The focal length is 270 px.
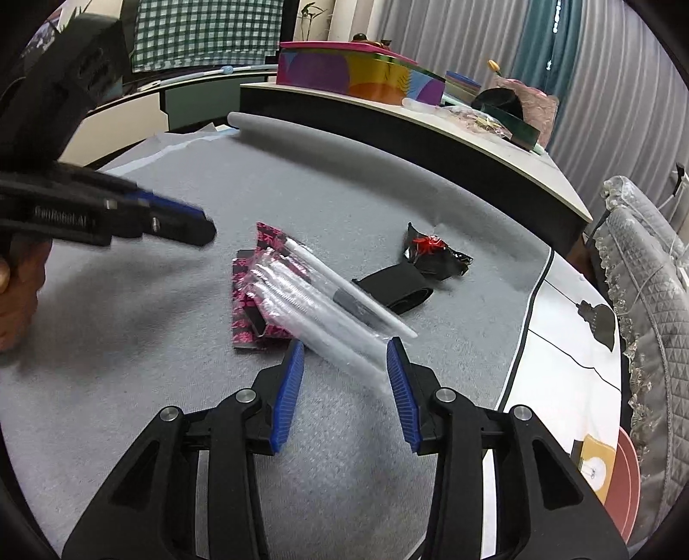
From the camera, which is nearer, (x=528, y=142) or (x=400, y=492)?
(x=400, y=492)

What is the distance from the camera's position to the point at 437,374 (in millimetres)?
152

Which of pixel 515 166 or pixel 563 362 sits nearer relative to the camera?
pixel 563 362

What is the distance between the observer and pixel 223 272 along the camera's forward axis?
0.184 meters

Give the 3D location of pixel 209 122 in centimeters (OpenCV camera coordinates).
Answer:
(-70.2, -82.9, 105.9)

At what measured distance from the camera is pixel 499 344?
0.570 feet

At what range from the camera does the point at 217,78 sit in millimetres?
909

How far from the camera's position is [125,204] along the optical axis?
0.086 m

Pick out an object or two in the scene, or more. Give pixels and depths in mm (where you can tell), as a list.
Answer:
- white tablecloth (569, 366)
- pink-and-black patterned wrapper (246, 302): 140 mm
- crumpled black-and-red wrapper (435, 254): 206 mm
- black band (401, 289)
- colourful box (358, 73): 285 mm

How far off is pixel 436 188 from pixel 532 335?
17.2 cm

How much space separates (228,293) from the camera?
17.2cm

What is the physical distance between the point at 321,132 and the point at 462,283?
0.828 ft

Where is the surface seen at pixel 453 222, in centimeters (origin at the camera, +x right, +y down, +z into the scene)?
(11.4, -6.3, 25.4)

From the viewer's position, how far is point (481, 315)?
7.54 inches

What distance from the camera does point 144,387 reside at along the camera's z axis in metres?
0.113

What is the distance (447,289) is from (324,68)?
36.6cm

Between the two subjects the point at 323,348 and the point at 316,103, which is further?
the point at 316,103

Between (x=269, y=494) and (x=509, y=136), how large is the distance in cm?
46.3
